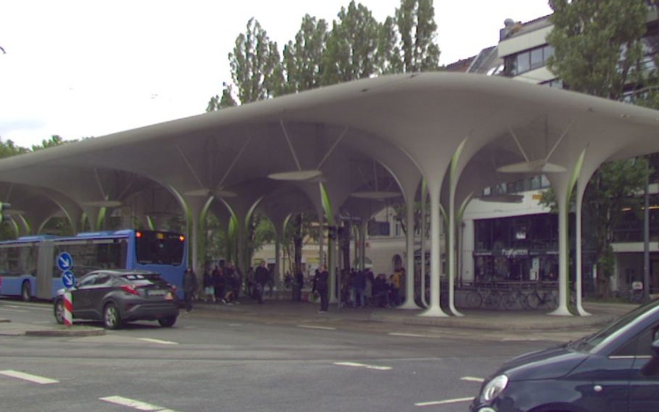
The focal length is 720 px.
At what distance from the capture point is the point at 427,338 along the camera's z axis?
19039 millimetres

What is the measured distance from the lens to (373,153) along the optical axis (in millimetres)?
28530

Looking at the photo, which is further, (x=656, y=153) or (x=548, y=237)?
(x=548, y=237)

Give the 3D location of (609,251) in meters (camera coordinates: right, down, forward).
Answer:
(17.05, 2.65, 42.53)

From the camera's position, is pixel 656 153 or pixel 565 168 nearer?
pixel 565 168

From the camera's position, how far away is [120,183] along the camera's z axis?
4010 cm

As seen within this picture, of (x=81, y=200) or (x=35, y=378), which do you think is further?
(x=81, y=200)

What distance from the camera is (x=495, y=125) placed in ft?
72.5

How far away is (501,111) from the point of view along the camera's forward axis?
68.6ft

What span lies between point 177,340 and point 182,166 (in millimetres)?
16859

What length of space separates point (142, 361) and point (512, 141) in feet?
50.4

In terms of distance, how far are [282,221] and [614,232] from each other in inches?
1063

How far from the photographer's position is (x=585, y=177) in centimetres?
2518

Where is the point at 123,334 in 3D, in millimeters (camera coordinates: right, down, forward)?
(-5039, 3082, 17973)

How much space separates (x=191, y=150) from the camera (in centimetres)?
3191

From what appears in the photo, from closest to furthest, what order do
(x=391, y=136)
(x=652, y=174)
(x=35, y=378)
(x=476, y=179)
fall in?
(x=35, y=378) → (x=391, y=136) → (x=476, y=179) → (x=652, y=174)

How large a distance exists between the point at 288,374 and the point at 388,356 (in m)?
3.51

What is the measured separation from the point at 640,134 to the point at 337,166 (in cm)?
1382

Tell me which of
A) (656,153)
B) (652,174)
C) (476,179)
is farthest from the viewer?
(652,174)

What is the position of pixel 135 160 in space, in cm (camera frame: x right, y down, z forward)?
(-821, -185, 3155)

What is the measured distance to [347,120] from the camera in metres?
22.3

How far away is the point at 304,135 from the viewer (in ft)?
97.0

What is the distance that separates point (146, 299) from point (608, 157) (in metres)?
16.5
